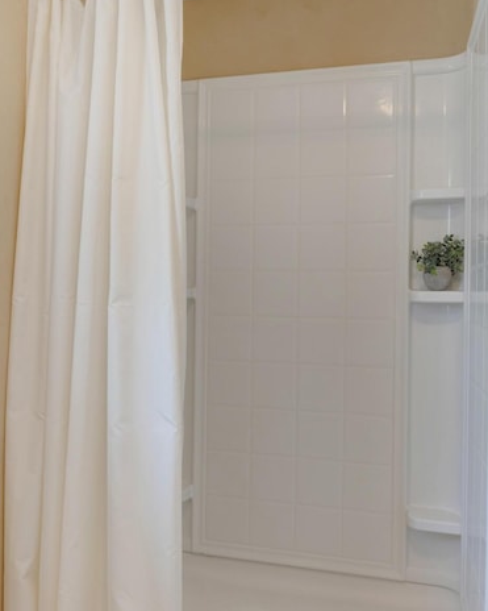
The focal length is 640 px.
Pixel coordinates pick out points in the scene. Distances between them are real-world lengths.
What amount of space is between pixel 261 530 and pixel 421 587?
640 millimetres

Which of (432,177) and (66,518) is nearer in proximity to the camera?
(66,518)

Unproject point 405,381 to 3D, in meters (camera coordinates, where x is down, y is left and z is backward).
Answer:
(0.29, -0.60, -2.42)

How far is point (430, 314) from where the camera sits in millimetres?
2426

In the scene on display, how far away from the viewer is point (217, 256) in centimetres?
264

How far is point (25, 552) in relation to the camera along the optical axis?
5.23ft

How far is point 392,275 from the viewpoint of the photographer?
8.04 ft

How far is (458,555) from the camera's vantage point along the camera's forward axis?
2342 millimetres

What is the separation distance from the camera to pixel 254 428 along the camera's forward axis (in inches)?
101

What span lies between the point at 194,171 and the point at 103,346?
49.2 inches

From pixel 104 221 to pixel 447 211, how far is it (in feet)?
4.46

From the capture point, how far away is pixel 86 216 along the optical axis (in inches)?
64.3

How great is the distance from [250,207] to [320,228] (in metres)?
0.29

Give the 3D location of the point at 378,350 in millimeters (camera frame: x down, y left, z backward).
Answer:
(177, -504, -2446)

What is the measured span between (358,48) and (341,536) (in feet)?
6.08

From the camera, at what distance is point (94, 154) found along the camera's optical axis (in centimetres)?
165

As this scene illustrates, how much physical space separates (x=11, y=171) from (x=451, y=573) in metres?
2.03

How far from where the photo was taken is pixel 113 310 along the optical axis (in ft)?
5.26

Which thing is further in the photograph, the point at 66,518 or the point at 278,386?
the point at 278,386

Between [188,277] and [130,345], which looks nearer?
[130,345]

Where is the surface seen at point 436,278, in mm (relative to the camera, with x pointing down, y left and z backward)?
(-89, -685, -2368)
